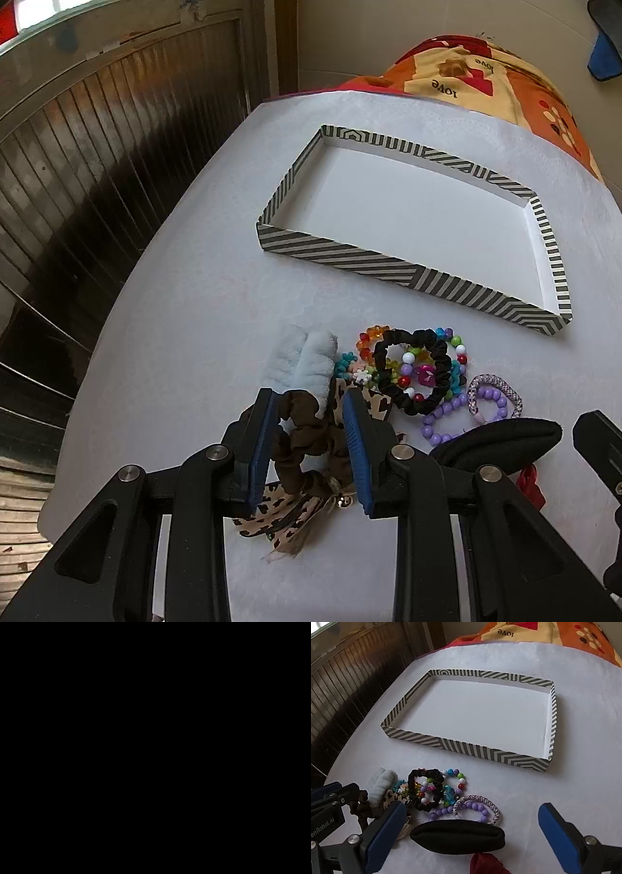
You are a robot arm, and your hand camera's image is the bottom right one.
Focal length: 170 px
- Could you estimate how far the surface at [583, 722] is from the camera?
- 30.3 cm.
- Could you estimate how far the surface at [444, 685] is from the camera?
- 44.1 cm.
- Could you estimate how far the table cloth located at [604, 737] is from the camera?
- 27.2 cm.
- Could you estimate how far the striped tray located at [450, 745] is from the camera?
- 28.6 cm.
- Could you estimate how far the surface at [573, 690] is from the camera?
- 36.2 cm.
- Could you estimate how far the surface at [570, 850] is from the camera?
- 6.0 cm.
